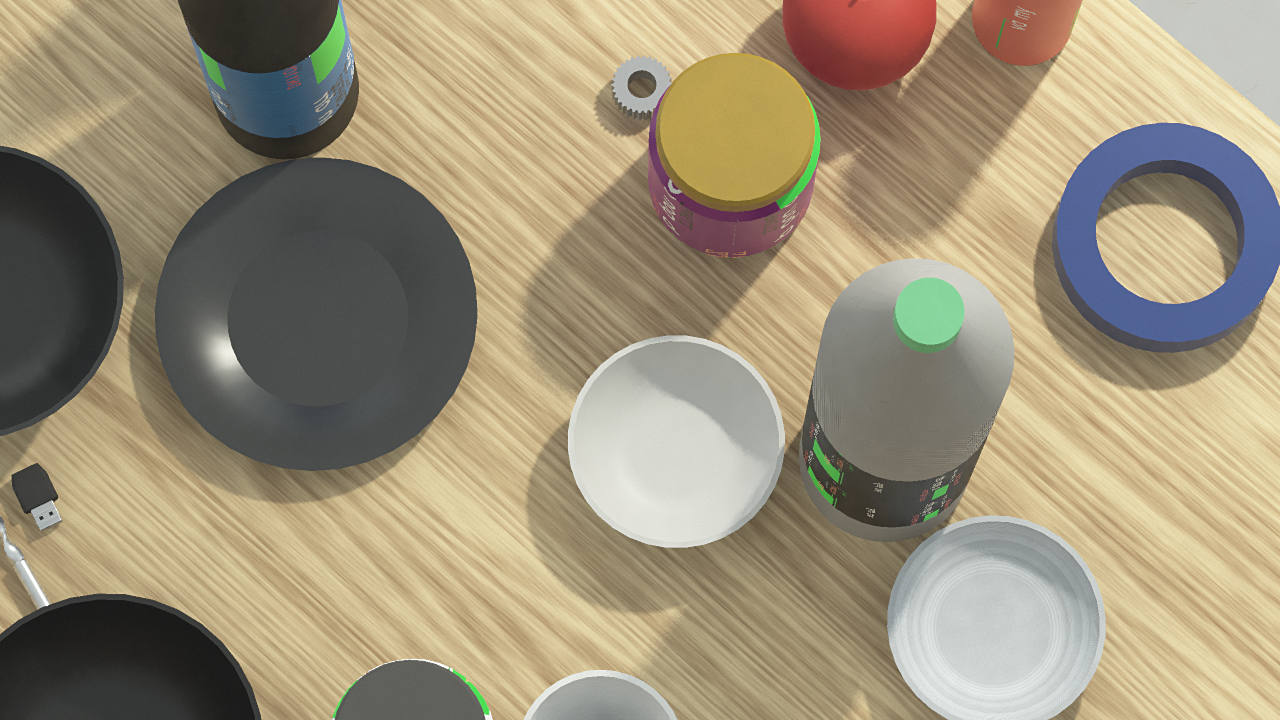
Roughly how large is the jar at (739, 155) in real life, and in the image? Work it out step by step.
Real size ≈ 8.5 cm
Edges: (648, 155), (818, 155)
Apparent size = 818 - 648 = 170 px
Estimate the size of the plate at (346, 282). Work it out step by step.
Real size ≈ 16.3 cm
Edges: (203, 427), (428, 201)
Apparent size = √((428 - 203)² + (427 - 201)²) = 319 px
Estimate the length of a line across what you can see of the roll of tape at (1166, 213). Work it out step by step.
Real size ≈ 11.9 cm
Edges: (1166, 123), (1166, 352)
Apparent size = 352 - 123 = 229 px
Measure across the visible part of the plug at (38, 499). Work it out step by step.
Real size ≈ 3.3 cm
Edges: (24, 468), (51, 527)
Apparent size = √((51 - 24)² + (527 - 468)²) = 65 px
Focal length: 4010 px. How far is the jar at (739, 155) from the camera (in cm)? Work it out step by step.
Depth = focal length × real size / apparent size = 4010 × 8.5 / 170 = 200.5 cm
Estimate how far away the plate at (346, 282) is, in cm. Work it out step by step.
Depth = focal length × real size / apparent size = 4010 × 16.3 / 319 = 204.9 cm
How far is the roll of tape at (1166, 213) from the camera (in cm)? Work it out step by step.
Depth = focal length × real size / apparent size = 4010 × 11.9 / 229 = 208.4 cm
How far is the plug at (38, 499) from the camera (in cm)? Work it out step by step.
Depth = focal length × real size / apparent size = 4010 × 3.3 / 65 = 203.6 cm
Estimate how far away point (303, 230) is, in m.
2.060
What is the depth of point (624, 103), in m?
2.067
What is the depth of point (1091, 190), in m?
2.046
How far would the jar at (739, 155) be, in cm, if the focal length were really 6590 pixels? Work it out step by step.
Depth = focal length × real size / apparent size = 6590 × 8.5 / 170 = 329.5 cm
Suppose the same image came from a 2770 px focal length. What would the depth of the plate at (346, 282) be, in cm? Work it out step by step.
Depth = focal length × real size / apparent size = 2770 × 16.3 / 319 = 141.5 cm
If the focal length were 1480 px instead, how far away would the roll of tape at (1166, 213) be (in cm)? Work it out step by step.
Depth = focal length × real size / apparent size = 1480 × 11.9 / 229 = 76.9 cm
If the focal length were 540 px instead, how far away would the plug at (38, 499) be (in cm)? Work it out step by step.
Depth = focal length × real size / apparent size = 540 × 3.3 / 65 = 27.4 cm
